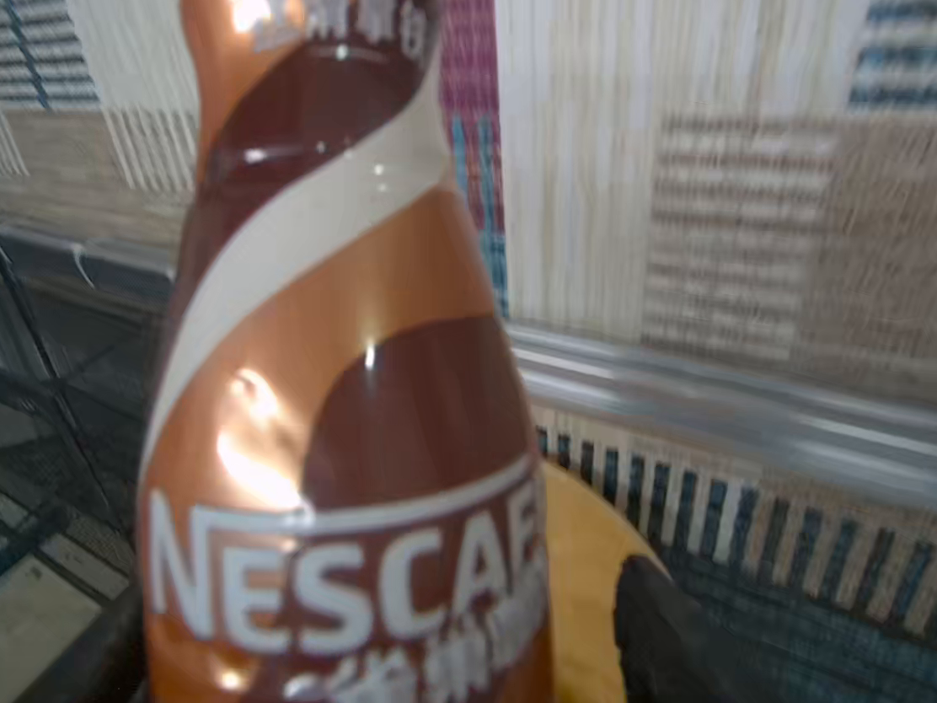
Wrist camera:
**Question:** What do the fingertips have to move, sideways, up/down and forward/back, to reach the brown Nescafe bottle at 346,303? (Unit: cm)
**Answer:** It needs 0.5 cm left, 5.5 cm up and 0.4 cm back.

